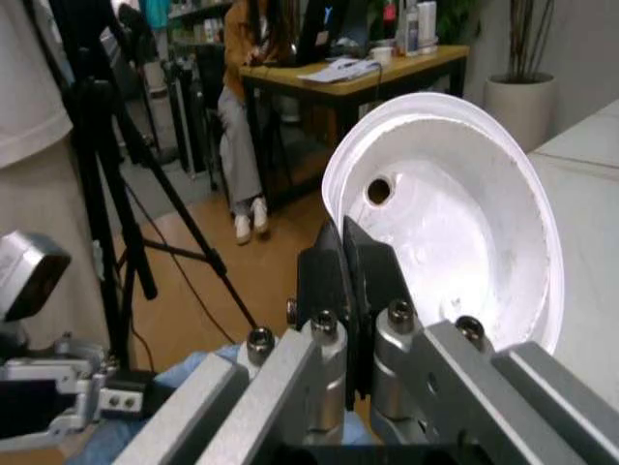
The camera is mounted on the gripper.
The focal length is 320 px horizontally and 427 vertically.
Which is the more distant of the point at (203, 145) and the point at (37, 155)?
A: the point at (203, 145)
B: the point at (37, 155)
A
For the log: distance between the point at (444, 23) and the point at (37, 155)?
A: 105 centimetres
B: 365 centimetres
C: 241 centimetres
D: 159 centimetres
C
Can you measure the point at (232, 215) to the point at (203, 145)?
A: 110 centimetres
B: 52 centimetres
B
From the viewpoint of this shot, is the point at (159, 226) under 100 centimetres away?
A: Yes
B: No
B
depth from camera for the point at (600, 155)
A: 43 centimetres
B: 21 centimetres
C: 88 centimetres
A
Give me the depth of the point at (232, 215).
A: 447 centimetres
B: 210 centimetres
B
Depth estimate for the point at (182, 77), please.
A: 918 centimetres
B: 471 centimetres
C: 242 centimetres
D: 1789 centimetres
C
